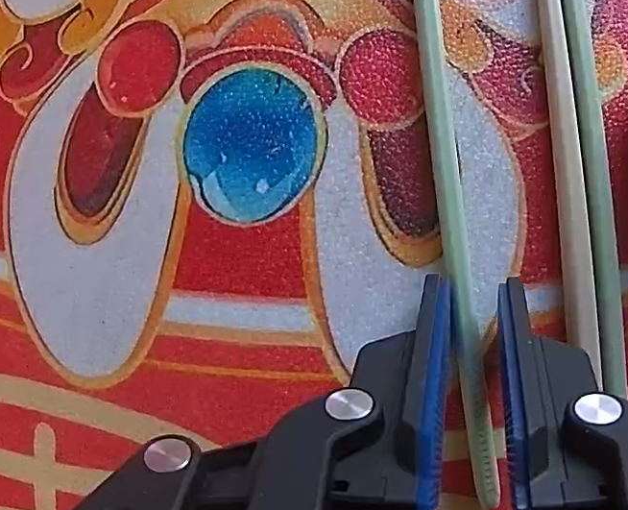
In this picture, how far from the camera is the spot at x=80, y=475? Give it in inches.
5.1 inches

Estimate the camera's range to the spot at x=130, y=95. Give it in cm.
14.4 centimetres

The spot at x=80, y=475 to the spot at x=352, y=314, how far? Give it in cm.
7.9 centimetres

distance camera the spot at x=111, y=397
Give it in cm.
13.2 centimetres

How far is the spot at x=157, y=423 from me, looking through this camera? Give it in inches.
5.1 inches

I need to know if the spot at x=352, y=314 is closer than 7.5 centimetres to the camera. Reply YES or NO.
NO

